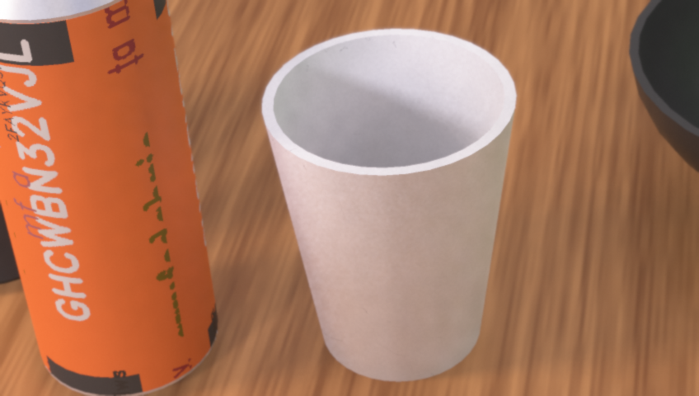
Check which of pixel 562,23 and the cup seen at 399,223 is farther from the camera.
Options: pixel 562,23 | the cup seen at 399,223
pixel 562,23
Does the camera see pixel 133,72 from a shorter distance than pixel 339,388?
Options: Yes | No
Yes
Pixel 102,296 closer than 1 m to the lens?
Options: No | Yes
Yes
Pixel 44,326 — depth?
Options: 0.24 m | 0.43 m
0.43 m
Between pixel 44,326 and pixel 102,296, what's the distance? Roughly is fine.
0.03 m
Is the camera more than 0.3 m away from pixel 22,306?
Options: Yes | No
Yes
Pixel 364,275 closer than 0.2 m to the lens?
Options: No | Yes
No
